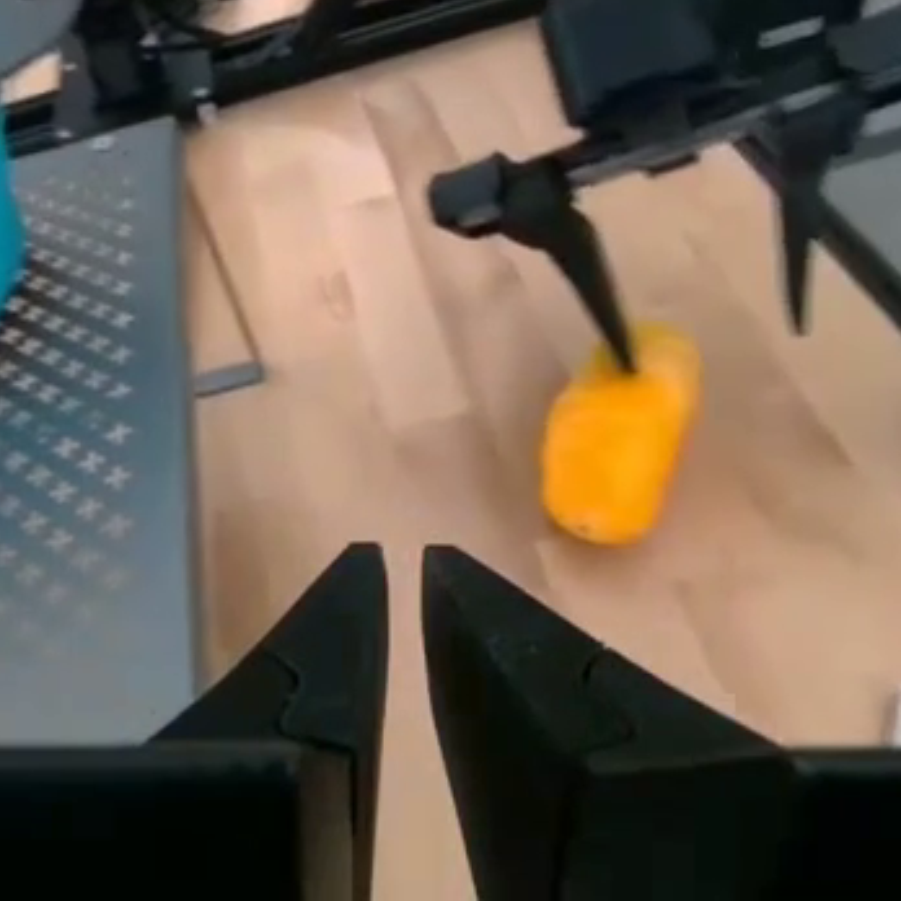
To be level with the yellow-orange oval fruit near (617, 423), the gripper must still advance 9 in.
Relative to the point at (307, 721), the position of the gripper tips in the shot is higher.
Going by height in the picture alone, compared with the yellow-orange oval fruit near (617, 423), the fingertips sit lower.
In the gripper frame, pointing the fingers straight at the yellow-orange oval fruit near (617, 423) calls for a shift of 4 in to the right and 2 in down.
